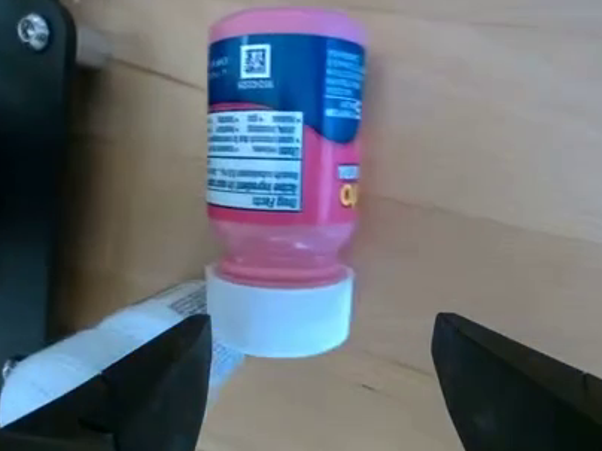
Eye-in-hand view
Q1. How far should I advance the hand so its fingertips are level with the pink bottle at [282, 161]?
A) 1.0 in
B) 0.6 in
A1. B

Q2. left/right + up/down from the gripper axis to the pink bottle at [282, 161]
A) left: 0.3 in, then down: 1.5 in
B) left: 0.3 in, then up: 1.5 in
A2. B

